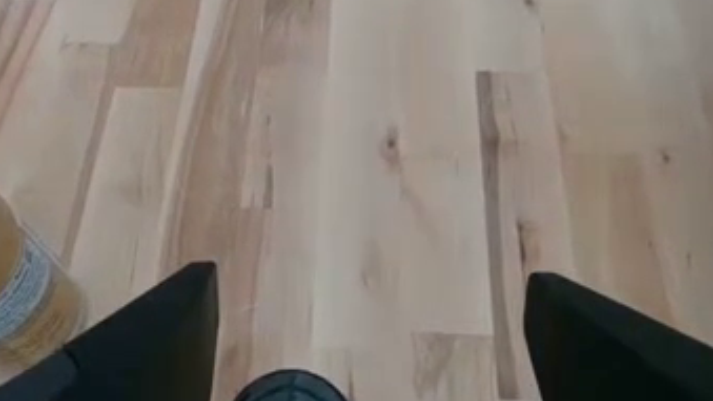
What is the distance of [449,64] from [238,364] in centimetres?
22.1

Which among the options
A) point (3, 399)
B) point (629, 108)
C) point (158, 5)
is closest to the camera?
point (3, 399)

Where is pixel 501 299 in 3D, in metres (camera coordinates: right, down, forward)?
(0.073, 0.050, 0.352)

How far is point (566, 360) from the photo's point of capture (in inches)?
3.75

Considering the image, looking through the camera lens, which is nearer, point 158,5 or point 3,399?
point 3,399

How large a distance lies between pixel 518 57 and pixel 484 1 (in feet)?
0.167

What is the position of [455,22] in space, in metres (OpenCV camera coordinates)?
(0.063, -0.115, 0.441)

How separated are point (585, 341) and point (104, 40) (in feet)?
1.352

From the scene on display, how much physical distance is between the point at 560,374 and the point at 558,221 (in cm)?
28.9

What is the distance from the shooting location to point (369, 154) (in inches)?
15.46

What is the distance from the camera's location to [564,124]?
15.87 inches

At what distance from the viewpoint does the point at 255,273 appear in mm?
357

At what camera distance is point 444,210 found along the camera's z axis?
0.376m

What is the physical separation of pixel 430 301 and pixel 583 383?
26.3 centimetres

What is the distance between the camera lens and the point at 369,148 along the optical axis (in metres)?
0.395

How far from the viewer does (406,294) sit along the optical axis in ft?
1.158

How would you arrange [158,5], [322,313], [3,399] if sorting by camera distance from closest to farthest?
[3,399]
[322,313]
[158,5]

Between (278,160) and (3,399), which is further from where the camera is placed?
(278,160)

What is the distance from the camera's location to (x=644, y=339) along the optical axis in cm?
8.3

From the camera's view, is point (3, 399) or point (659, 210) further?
point (659, 210)

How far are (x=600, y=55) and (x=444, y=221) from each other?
0.154 metres

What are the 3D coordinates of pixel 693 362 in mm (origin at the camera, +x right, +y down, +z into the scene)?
(37, 18, 77)

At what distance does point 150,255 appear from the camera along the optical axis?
1.186ft
